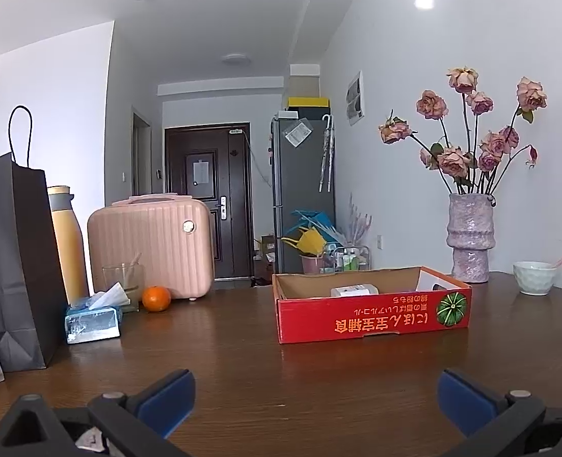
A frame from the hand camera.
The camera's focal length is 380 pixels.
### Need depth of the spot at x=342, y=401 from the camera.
About 0.37m.

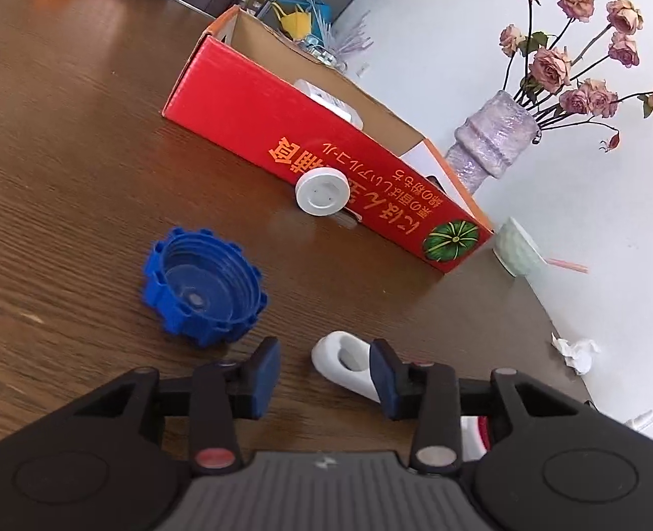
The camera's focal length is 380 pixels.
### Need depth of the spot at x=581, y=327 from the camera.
About 0.60m.

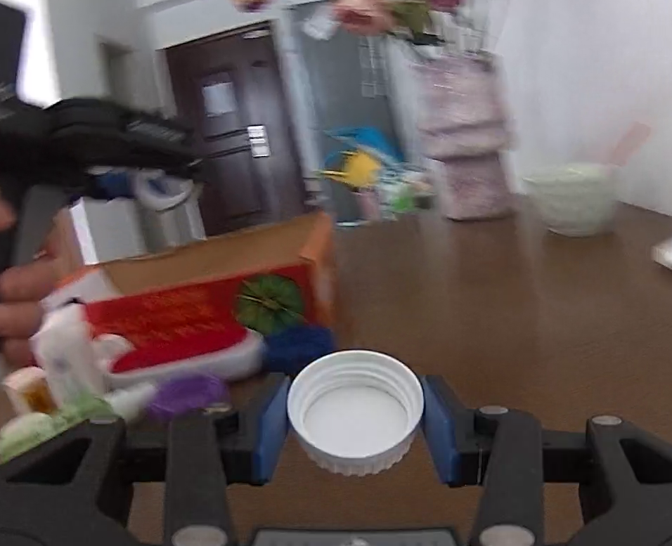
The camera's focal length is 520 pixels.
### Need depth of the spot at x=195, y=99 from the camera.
About 4.69m.

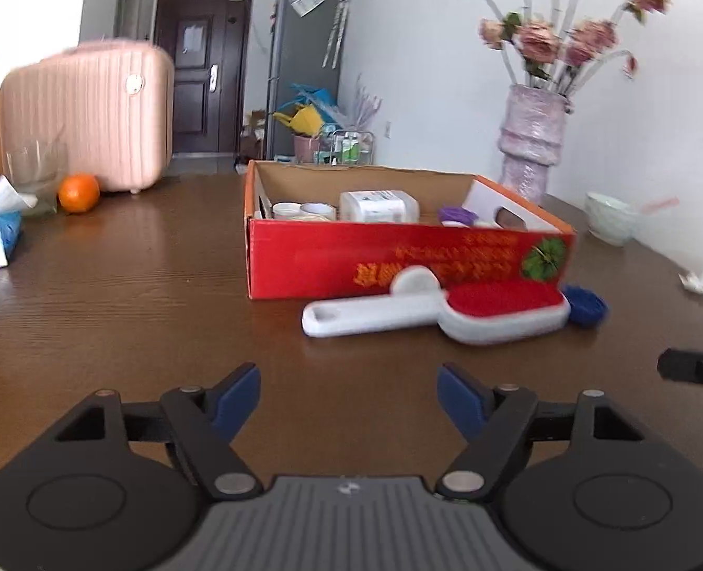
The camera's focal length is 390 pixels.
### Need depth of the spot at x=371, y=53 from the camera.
About 2.11m.

